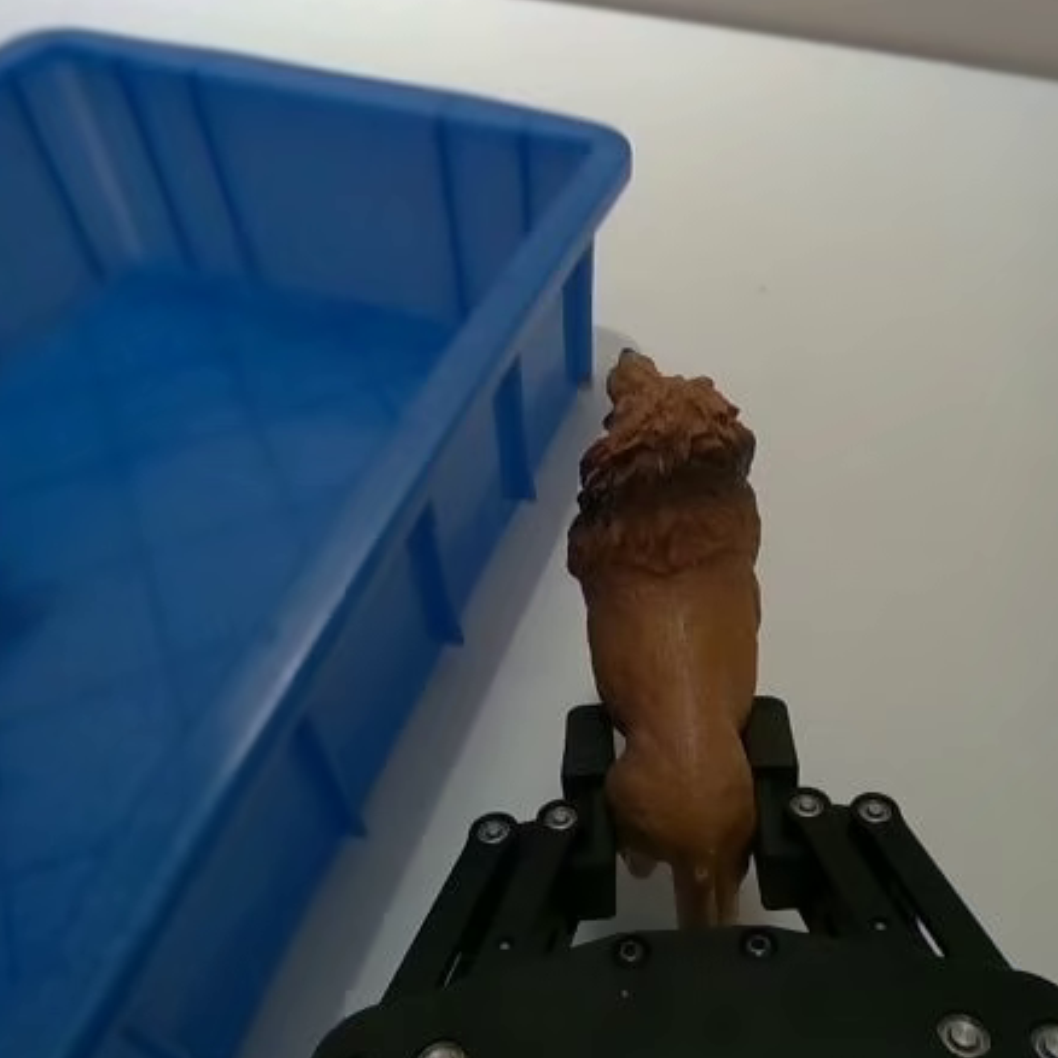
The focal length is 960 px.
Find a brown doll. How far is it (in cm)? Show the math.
Location: (667, 525)
Opposite edges: (664, 375), (664, 861)
Apparent size = 861 − 375 = 486 px
Actual size ≈ 8.1 cm
Depth = focal length × actual size / apparent size = 960 × 8.1 / 486 = 16.0 cm
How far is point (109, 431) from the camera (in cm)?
26.1
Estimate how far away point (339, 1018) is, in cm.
17.4
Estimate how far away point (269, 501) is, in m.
0.250
